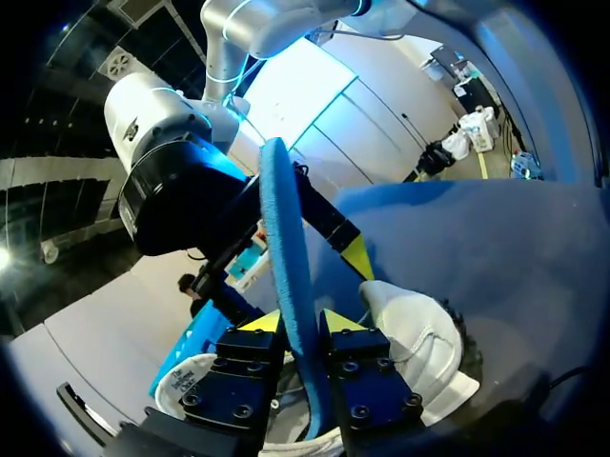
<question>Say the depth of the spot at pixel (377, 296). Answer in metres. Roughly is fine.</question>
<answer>0.09</answer>
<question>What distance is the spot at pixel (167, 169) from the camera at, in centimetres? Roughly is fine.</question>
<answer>7</answer>
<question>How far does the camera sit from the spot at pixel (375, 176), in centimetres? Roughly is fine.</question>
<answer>205</answer>
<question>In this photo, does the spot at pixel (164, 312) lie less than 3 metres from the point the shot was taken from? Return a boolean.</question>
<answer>true</answer>
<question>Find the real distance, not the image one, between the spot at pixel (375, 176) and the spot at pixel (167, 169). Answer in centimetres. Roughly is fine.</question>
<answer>223</answer>
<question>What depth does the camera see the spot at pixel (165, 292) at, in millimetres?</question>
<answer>2064</answer>
